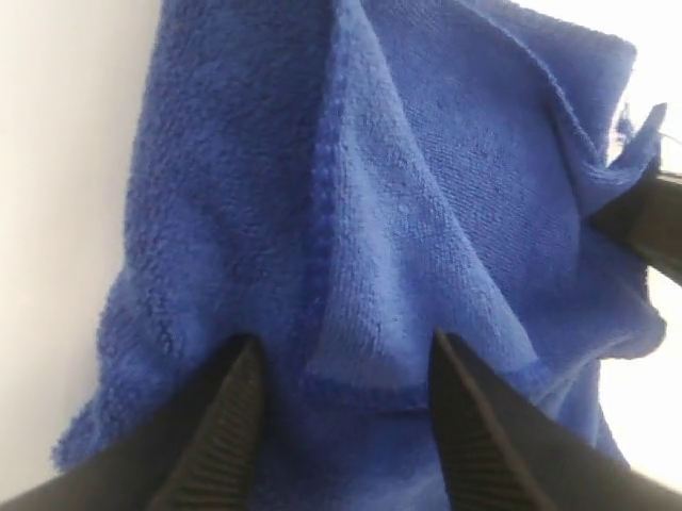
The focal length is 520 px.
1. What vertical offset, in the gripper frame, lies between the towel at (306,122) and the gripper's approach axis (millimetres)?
54mm up relative to the gripper axis.
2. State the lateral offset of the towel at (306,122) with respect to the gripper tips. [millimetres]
9mm left, approximately.
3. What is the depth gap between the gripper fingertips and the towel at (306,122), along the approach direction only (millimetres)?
13mm from the fingertips.
